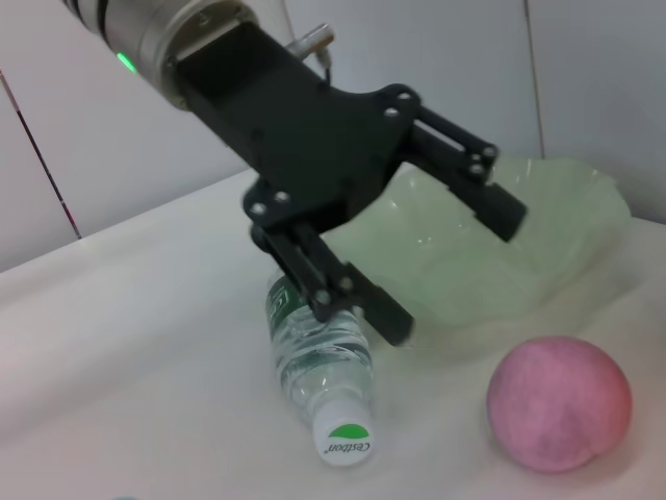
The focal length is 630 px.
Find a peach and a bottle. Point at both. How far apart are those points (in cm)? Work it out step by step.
Peach: pixel (558, 403), depth: about 29.1 cm
Bottle: pixel (323, 358), depth: about 36.2 cm
Offset in the image plane: about 11.0 cm
Depth offset = 36.2 - 29.1 = 7.1 cm
Straight-line distance = sqrt(offset in the image plane^2 + depth offset^2) = sqrt(11.0^2 + 7.1^2) = 13.1 cm
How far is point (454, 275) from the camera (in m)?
0.498
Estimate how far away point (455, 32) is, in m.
0.617
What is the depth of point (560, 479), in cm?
31.1
